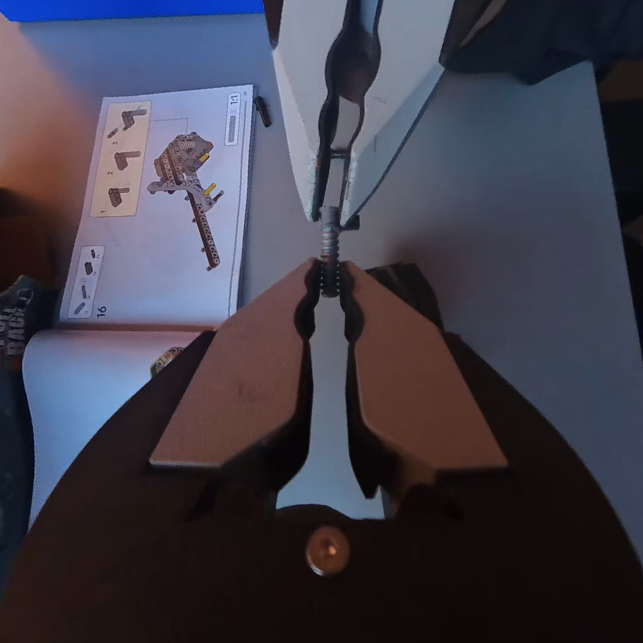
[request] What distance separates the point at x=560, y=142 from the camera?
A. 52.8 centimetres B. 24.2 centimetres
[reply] B
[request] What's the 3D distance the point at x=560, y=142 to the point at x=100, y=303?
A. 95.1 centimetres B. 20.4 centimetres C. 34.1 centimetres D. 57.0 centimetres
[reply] C
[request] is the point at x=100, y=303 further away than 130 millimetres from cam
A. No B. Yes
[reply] B
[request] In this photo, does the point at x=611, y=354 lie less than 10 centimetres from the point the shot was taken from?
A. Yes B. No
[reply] B
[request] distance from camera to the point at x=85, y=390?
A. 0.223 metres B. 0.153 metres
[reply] A
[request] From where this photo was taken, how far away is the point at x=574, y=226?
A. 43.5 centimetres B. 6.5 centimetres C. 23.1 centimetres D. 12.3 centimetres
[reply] C
